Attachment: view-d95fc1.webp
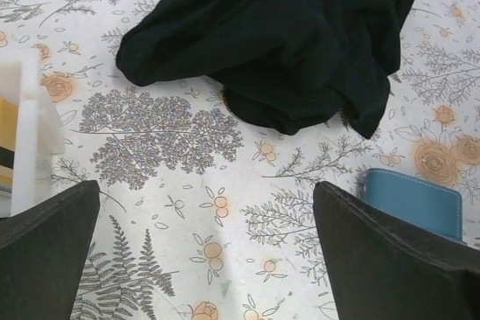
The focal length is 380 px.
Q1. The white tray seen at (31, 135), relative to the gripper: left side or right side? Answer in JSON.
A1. {"result": "left"}

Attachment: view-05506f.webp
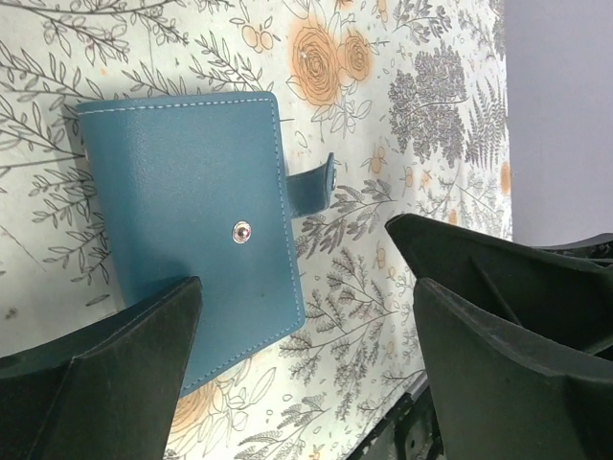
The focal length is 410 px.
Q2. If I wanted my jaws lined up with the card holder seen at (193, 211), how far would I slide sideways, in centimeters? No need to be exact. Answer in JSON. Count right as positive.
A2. {"right_cm": -4}

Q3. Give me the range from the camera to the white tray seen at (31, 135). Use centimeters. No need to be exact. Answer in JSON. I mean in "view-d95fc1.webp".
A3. {"result_cm": 21}

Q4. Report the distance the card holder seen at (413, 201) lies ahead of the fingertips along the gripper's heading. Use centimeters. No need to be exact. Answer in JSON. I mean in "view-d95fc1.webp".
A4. {"result_cm": 7}

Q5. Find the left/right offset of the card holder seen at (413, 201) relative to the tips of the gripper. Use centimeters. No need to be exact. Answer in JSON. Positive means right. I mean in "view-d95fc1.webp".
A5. {"right_cm": 16}

